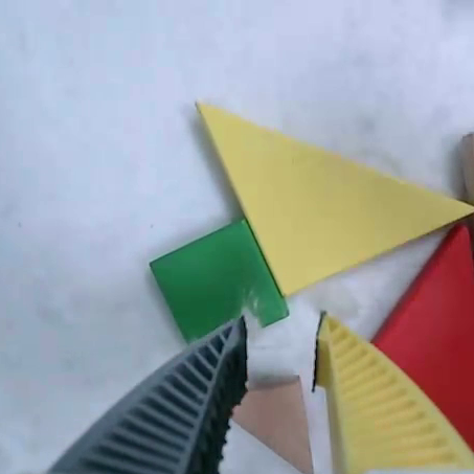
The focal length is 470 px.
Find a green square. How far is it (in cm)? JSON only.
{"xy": [213, 280], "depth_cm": 15.7}
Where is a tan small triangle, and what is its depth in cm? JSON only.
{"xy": [279, 420], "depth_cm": 16.6}
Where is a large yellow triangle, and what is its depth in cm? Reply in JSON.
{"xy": [326, 204], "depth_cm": 15.6}
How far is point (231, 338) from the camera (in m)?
0.119
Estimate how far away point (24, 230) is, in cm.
16.6
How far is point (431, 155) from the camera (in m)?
0.161
